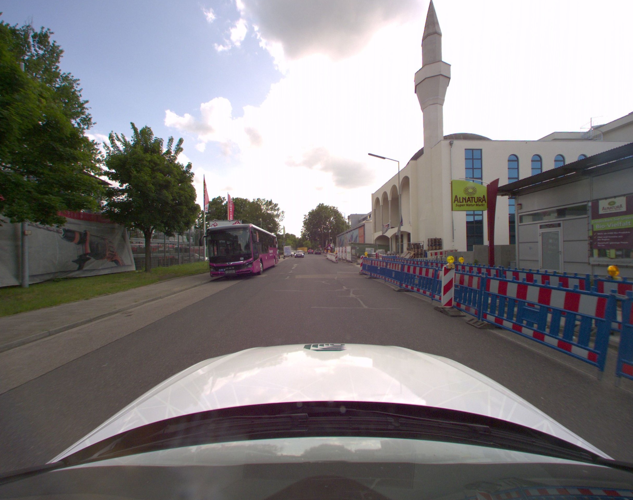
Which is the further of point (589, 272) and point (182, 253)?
point (182, 253)

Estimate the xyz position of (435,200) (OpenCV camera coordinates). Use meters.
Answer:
(12.04, -4.92, 25.26)

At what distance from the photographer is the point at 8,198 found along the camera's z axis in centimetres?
791

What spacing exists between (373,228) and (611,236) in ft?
121

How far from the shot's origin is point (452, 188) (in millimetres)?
13762

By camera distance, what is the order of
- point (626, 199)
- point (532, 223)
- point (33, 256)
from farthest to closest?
point (532, 223) > point (33, 256) > point (626, 199)

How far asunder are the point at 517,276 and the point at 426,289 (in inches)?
92.0

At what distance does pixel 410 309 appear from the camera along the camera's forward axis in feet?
20.6

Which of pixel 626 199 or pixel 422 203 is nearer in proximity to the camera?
pixel 626 199

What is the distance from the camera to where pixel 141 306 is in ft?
26.5

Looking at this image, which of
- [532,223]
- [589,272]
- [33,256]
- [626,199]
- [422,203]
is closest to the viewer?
[626,199]

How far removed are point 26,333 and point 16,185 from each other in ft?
16.5

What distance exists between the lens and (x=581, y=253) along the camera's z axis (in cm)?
1118

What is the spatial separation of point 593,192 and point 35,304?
2078 cm

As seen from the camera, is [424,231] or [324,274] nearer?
[324,274]

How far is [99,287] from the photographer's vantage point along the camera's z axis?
11.4 meters

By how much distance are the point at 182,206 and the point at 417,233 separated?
2429cm

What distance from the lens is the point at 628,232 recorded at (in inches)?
371

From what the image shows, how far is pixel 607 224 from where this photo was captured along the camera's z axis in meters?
10.1

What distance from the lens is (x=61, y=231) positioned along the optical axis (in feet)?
43.2

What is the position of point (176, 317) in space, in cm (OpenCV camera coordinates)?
(-334, 159, 607)

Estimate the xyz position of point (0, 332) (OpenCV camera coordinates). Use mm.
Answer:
(-6391, 1659, 5221)

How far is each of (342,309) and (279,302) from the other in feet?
6.42
